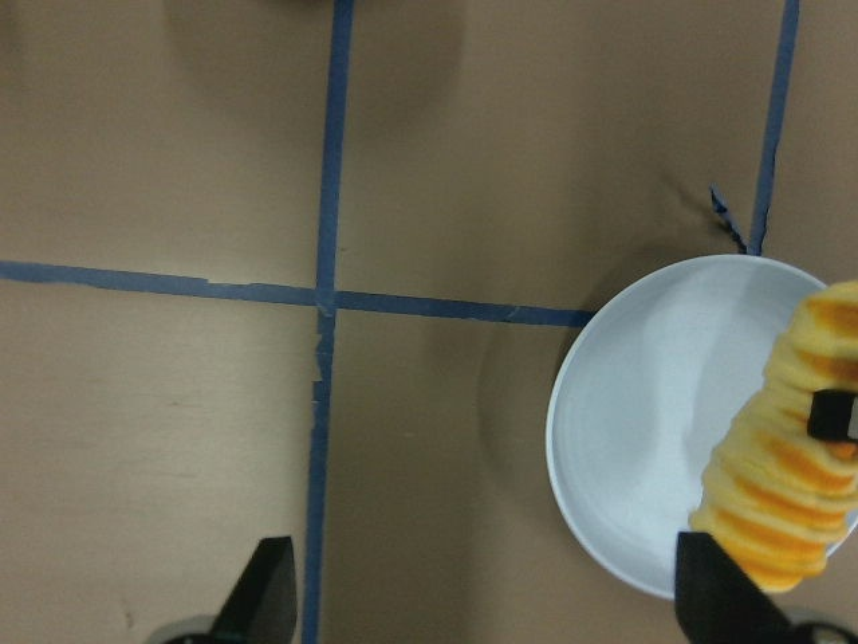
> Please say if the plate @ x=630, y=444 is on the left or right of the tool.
right
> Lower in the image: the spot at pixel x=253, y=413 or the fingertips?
the fingertips
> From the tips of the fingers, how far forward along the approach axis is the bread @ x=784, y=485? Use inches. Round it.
4 inches
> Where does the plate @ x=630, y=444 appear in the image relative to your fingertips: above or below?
above
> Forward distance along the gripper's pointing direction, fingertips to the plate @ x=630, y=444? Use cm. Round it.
20 centimetres
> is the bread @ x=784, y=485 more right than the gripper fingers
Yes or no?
yes
